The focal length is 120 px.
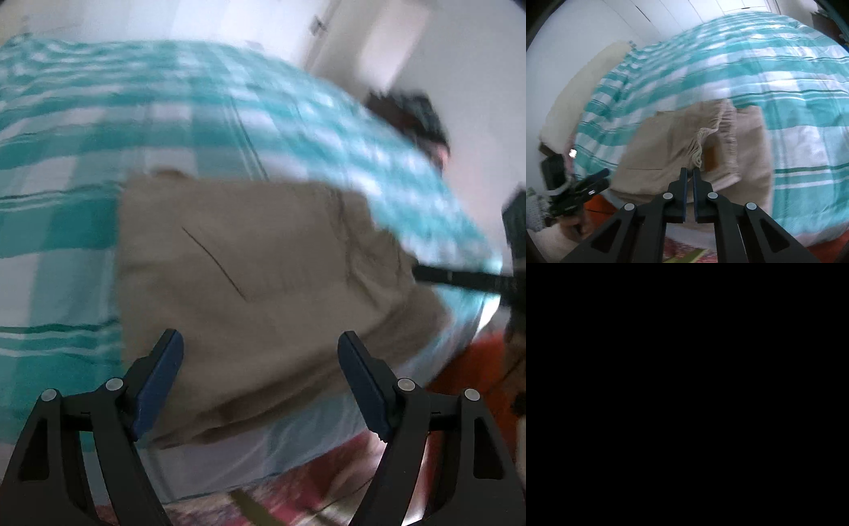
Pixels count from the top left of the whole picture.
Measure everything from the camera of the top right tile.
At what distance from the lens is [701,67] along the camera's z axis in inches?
15.25

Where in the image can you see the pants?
(667, 149)

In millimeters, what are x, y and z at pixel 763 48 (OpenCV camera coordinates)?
(255, -308, 283)

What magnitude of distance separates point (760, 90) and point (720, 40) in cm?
43.1

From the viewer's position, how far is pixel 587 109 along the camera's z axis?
64.9 centimetres

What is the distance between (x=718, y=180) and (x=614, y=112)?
30.69 inches

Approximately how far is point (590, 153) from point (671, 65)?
64.9 cm

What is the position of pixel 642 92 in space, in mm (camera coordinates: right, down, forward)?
(-232, -235, 563)

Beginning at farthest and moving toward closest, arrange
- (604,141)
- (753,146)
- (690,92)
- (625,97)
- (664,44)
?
(664,44) → (625,97) → (604,141) → (690,92) → (753,146)

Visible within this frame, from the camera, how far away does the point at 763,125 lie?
18.7 centimetres

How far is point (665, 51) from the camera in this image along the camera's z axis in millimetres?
816

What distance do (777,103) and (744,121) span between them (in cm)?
8.5

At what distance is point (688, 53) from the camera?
0.538m

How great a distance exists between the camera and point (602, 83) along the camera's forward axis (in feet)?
2.578

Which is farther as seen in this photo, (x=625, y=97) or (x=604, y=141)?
(x=625, y=97)

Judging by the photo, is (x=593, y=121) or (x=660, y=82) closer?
(x=660, y=82)

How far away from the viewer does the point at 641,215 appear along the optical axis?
0.064m

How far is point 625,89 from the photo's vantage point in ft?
2.665
